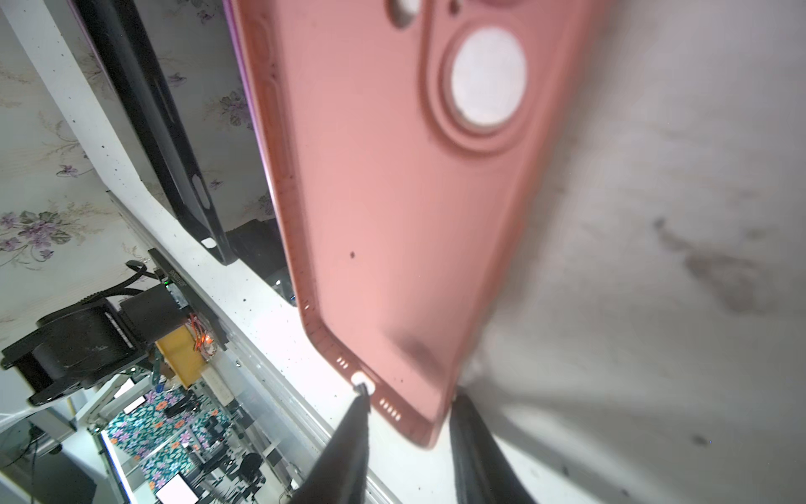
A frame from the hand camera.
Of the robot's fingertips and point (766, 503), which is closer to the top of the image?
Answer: The robot's fingertips
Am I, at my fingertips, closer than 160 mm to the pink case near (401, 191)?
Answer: Yep
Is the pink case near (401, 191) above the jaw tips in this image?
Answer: Yep
